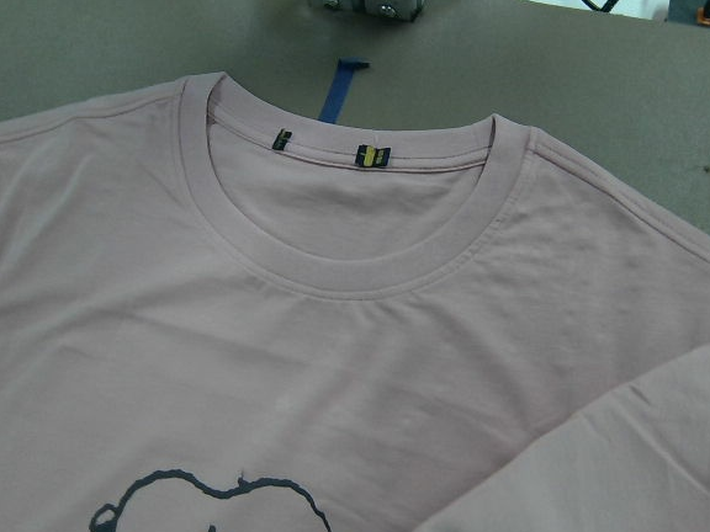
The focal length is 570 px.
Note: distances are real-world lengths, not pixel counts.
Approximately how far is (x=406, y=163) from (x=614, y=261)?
0.361 feet

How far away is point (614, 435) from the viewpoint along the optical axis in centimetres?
23.8

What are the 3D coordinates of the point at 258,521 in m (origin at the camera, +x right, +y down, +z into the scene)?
(-0.043, 0.113, 0.250)

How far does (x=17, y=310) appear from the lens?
0.300 meters

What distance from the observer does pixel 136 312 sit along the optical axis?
29.0 cm

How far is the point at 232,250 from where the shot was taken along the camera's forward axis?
0.292 m

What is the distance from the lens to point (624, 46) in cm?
29.4

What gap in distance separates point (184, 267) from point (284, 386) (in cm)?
8.2

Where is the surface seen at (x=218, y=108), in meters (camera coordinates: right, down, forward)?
(-0.076, -0.088, 0.321)

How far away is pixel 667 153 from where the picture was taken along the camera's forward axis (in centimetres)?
27.3

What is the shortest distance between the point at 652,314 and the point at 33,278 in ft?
1.010

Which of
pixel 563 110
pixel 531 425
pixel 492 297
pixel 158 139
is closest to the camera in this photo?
pixel 531 425

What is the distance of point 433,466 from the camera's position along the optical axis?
24.5cm

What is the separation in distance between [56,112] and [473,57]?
9.62 inches

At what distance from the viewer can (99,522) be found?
0.853 feet

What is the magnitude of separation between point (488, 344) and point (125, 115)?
0.240 metres

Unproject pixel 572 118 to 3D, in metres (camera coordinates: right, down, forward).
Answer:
(0.109, -0.074, 0.286)

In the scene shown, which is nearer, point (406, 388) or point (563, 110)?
point (406, 388)

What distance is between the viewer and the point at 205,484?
25.8 cm

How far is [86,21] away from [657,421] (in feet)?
1.265

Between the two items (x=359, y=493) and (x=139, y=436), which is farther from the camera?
(x=139, y=436)

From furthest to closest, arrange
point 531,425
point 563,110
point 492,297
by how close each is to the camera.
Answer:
point 563,110
point 492,297
point 531,425

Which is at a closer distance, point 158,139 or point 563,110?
point 563,110
